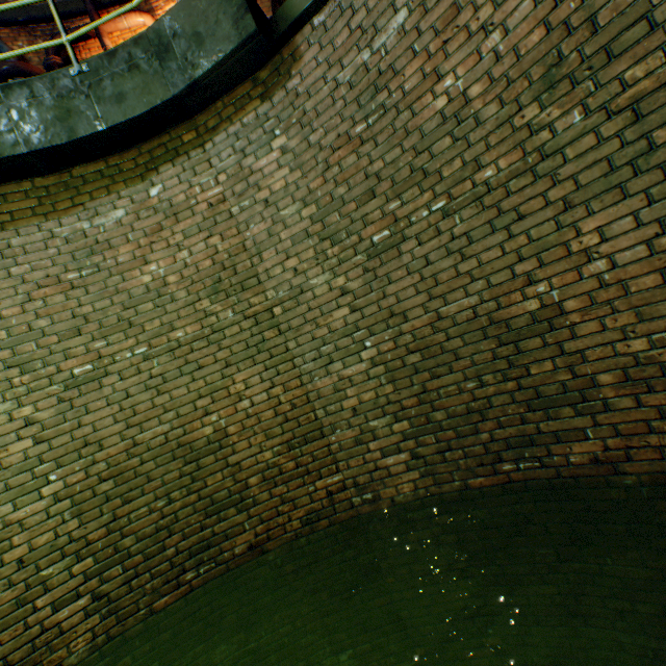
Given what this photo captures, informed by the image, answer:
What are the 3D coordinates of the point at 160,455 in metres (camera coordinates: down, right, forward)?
(1.19, -1.68, 3.25)

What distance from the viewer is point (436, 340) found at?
112 inches

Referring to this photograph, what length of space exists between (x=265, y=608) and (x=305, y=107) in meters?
4.75

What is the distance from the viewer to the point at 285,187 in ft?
10.5

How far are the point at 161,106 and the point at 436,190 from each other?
267 cm

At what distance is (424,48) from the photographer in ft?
8.14

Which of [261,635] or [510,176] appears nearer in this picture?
[510,176]

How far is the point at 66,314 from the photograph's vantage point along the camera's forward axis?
3213 mm

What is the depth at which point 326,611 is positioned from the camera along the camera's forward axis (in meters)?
3.26

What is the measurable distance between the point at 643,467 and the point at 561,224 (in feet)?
5.70

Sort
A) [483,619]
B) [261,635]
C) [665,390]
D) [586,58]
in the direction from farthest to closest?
[261,635], [483,619], [665,390], [586,58]

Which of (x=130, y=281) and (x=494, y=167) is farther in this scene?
(x=130, y=281)

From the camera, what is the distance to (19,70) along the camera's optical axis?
5363 millimetres

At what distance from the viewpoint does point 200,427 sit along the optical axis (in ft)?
10.9

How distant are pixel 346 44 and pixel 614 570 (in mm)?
4668

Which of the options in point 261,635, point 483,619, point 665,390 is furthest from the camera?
point 261,635

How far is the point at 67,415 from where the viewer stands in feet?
10.1

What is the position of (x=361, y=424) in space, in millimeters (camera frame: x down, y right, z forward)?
(869, 273, 3178)

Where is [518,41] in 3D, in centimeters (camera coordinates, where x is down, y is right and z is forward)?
(-186, 118, 212)

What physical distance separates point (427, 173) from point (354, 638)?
432 centimetres

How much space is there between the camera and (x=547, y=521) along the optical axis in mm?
2682

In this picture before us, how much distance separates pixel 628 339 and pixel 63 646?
4.91 m
